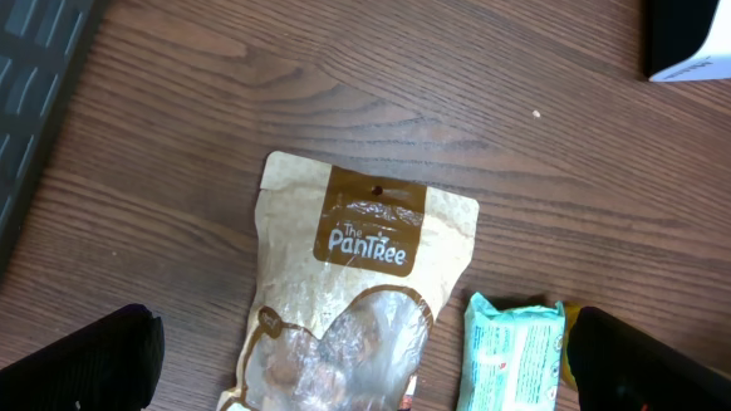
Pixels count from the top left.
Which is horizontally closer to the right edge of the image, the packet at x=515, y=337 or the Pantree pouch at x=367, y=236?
The packet.

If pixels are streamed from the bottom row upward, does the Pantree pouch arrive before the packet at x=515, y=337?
No.

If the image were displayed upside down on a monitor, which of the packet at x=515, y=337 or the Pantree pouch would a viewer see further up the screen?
The packet.

